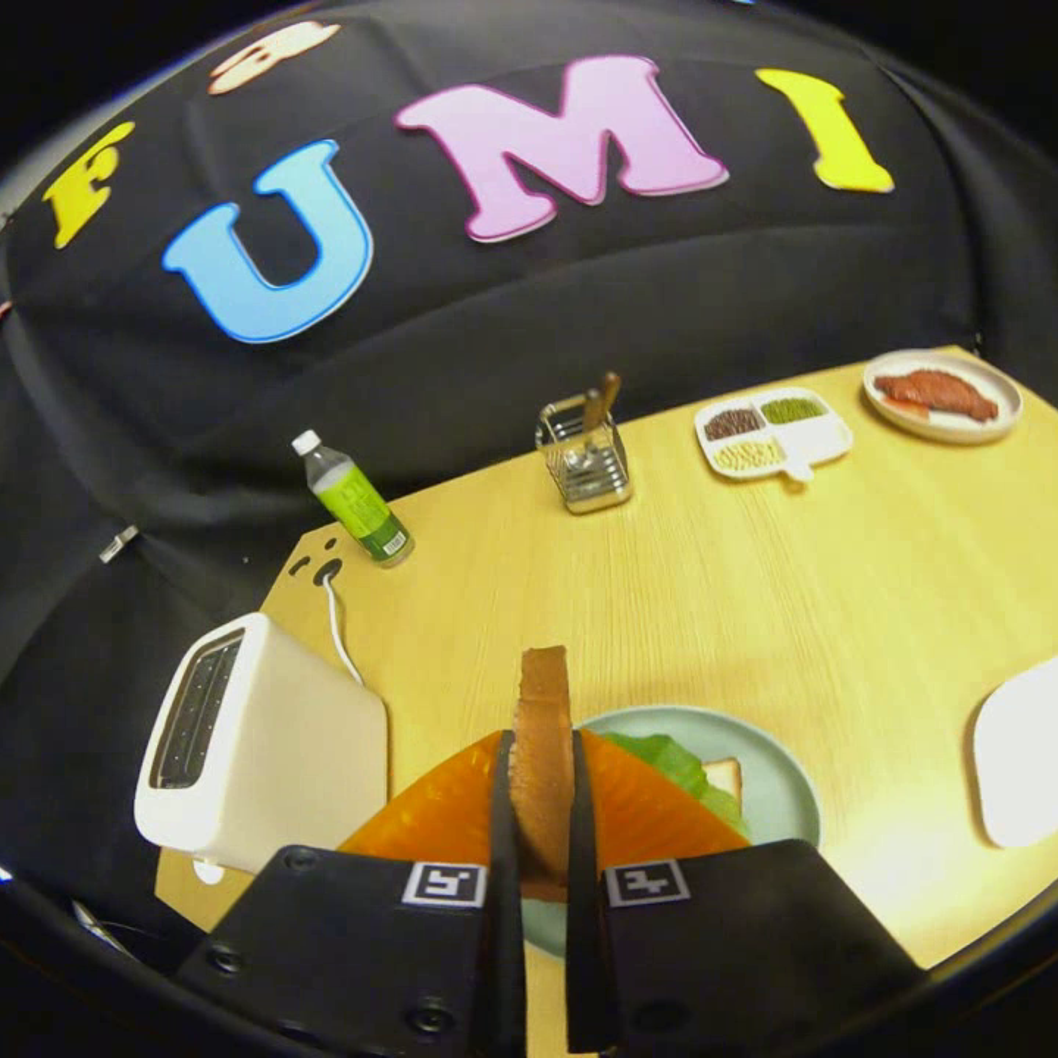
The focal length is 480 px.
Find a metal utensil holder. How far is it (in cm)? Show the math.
Position in the image: (587, 456)
Opposite edges: (547, 466), (621, 441)
Apparent size = sqrt((621 - 547)^2 + (466 - 441)^2) = 78 px
True size: about 7.9 cm
Distance = focal length * true size / apparent size = 480 * 7.9 / 78 = 48.6 cm
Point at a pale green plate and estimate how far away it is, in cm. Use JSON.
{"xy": [778, 772], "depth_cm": 22.6}
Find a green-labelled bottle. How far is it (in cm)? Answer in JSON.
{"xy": [354, 500], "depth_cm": 54.0}
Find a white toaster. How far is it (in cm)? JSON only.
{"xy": [256, 750], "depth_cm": 21.2}
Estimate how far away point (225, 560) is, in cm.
87.6
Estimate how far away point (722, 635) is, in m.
0.337
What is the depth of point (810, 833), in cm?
18.3
